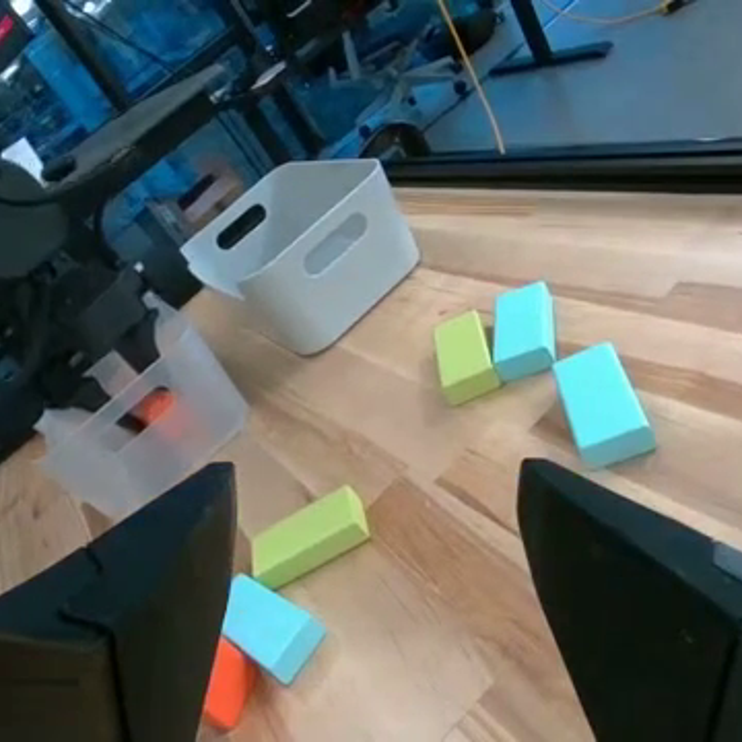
Query: Before the grasp: does the cyan cube @ <600, 400> fit within a 0.04 m grip aperture?
Result: yep
Query: What size is the yellow-green block @ <312, 536> along its longest edge?
Result: 0.064 m
Query: what's the real distance the yellow-green block @ <312, 536> to the white bin @ <306, 250>
Result: 0.209 m
Query: Please compare the white bin @ <306, 250> and the cyan cube @ <600, 400> and say which is nearer to the camera.
Result: the cyan cube
